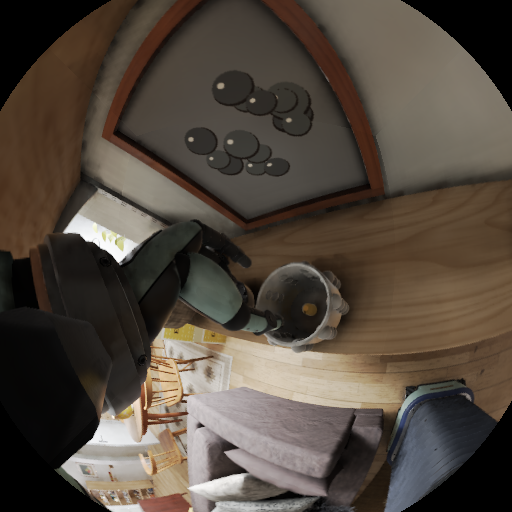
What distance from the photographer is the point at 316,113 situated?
0.481ft

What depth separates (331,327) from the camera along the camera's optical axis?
0.591 ft

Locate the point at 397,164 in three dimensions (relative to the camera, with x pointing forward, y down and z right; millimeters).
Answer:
(178, -136, 210)

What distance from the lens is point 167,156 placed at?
22.8 cm

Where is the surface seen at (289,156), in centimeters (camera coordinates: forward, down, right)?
(21.5, -13.7, 4.6)

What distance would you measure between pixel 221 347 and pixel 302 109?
1731 millimetres

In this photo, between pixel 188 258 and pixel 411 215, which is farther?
pixel 411 215

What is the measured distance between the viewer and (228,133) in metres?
0.190

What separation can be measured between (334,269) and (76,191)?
1.864 ft

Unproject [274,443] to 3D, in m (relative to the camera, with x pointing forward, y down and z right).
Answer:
(0.363, 0.649, 0.064)

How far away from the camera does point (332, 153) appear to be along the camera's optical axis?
0.194 m

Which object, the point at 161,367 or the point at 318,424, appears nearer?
the point at 318,424

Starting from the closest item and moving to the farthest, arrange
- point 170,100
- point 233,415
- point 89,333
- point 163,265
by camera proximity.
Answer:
1. point 89,333
2. point 163,265
3. point 170,100
4. point 233,415

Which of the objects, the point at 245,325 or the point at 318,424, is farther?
the point at 318,424

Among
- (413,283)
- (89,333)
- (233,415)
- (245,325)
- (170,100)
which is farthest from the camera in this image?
(233,415)

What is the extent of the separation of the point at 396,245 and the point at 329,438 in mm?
687

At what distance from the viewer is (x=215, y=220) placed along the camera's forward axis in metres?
0.415

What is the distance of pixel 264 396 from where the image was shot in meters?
0.831

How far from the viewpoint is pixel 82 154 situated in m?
0.195

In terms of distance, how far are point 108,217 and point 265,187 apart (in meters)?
0.545

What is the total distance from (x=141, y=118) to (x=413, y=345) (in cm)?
46.8

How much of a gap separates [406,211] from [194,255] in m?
0.300

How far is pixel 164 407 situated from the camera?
5.502ft
